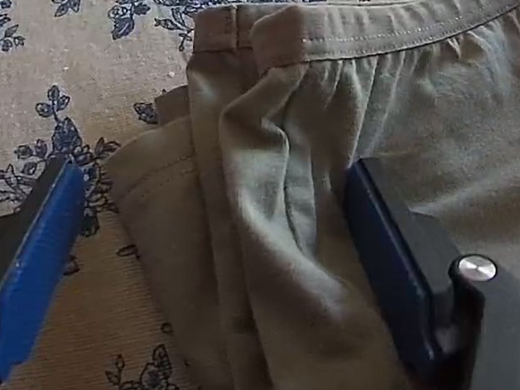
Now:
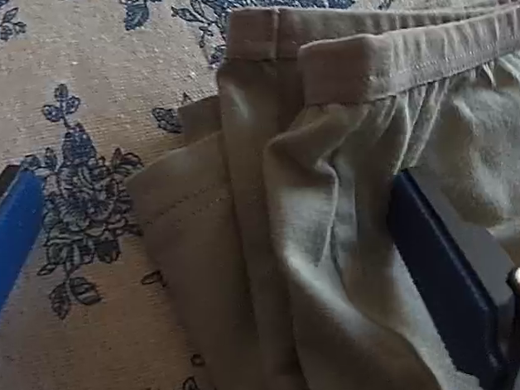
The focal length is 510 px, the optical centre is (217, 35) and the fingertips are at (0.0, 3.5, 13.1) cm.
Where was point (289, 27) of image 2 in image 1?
[246, 19]
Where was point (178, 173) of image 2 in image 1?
[149, 151]
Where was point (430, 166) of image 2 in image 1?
[392, 137]
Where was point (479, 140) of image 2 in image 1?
[443, 112]
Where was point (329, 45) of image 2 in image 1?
[268, 19]
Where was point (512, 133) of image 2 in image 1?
[479, 105]
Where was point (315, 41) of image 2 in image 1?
[260, 20]
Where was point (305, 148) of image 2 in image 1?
[252, 110]
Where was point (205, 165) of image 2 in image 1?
[173, 142]
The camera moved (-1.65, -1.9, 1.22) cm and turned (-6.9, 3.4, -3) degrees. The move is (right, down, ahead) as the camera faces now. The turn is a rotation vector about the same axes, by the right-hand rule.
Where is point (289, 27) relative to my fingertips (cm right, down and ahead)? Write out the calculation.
In image 1: (246, 19)
Lens distortion: small
Without the rotation = (246, 19) rotated by (6.9, -3.4, 3) degrees = (218, -42)
Shift in x = 218 - 289 = -71 px
Pixels from centre = 218 - 217 = 1 px
Depth = (focal length * move right - pixels from centre * move ahead) / shift = (510 * (-1.65) - 1 * 1.22) / (-71) = (-841.5 - 1.22) / (-71) = -842.72 / (-71) = 11.9 cm
Right of the camera = (x - centre x) * depth / focal length = (289 - 217) * 11.9 / 510 = 1.7 cm
Down from the camera = (y - centre y) * depth / focal length = (27 - 35) * 11.9 / 510 = -0.2 cm
Offset = (right, down, depth) - fingertips = (1.7, -0.2, 11.9) - (0.0, 3.5, 13.1) = (1.7, -3.7, -1.2) cm
Between the fingers? no
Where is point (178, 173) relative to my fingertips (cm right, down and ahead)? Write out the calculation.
In image 1: (149, 151)
Lens distortion: small
Without the rotation = (149, 151) rotated by (6.9, -3.4, 3) degrees = (115, 84)
Shift in y = 84 - 173 = -89 px
Pixels from centre = 84 - 35 = 49 px
Depth = (focal length * move down - pixels from centre * move ahead) / shift = (510 * (-1.9) - 49 * 1.22) / (-89) = (-969 - 59.78) / (-89) = -1028.78 / (-89) = 11.6 cm
Right of the camera = (x - centre x) * depth / focal length = (178 - 217) * 11.6 / 510 = -0.9 cm
Down from the camera = (y - centre y) * depth / focal length = (173 - 35) * 11.6 / 510 = 3.1 cm
Offset = (right, down, depth) - fingertips = (-0.9, 3.1, 11.6) - (0.0, 3.5, 13.1) = (-0.9, -0.4, -1.5) cm
Between the fingers? yes
